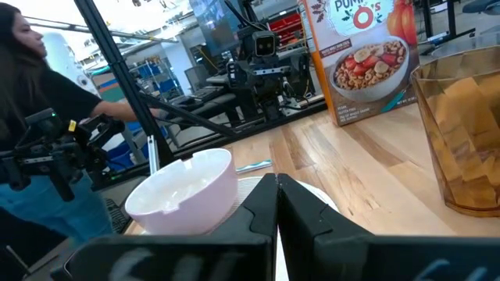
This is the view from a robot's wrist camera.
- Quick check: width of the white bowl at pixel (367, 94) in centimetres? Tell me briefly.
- Maybe 18.9 cm.
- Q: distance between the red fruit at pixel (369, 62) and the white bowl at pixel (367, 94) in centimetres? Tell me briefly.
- About 7.2 cm.
